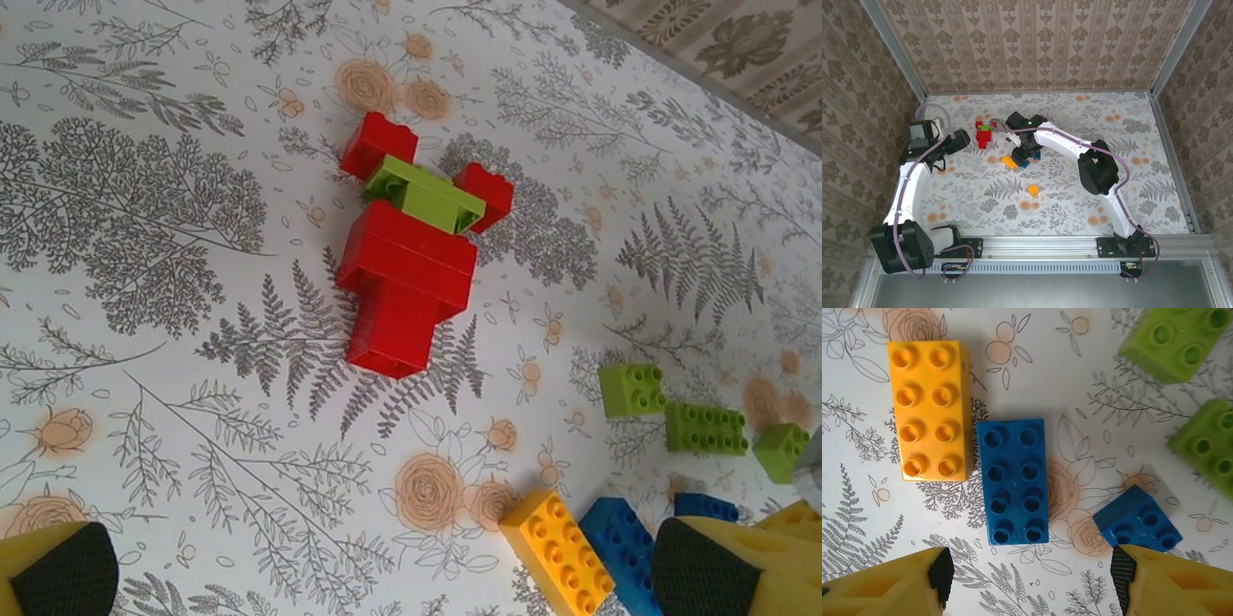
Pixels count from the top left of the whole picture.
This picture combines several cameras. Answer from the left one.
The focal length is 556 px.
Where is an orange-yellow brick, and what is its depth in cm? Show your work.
Position in the image: (559, 555)
Edges: (521, 500), (597, 613)
Span in pixels = √((597 − 521)² + (613 − 500)²) = 136 px
Actual span ≈ 6.8 cm
Distance = focal length × actual span ÷ span in pixels = 556 × 6.8 ÷ 136 = 27.8 cm
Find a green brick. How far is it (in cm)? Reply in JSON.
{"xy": [436, 201], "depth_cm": 29.5}
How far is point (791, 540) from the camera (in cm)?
7.8
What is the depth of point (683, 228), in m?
0.423
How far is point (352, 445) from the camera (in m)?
0.281
